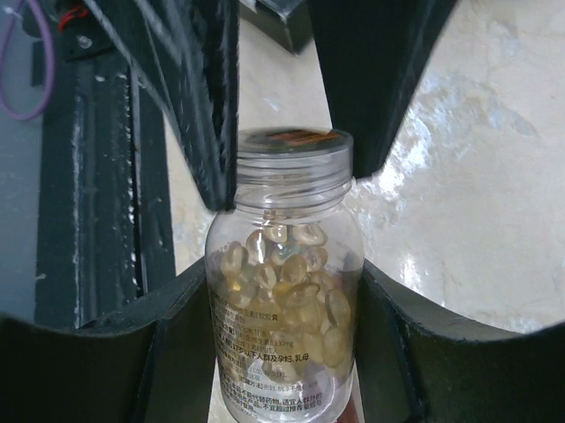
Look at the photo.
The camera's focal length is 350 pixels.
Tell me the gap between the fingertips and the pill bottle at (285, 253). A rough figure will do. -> Looks like 6 centimeters.
